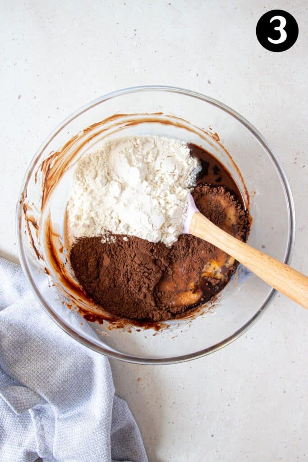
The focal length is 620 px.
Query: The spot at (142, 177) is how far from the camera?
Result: 22.2 inches
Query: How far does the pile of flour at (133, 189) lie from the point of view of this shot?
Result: 22.2 inches
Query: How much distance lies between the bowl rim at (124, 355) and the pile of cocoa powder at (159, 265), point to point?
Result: 3.5 inches
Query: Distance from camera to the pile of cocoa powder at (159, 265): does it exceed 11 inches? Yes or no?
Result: yes
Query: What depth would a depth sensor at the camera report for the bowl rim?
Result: 22.6 inches
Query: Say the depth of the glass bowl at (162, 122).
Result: 23.9 inches
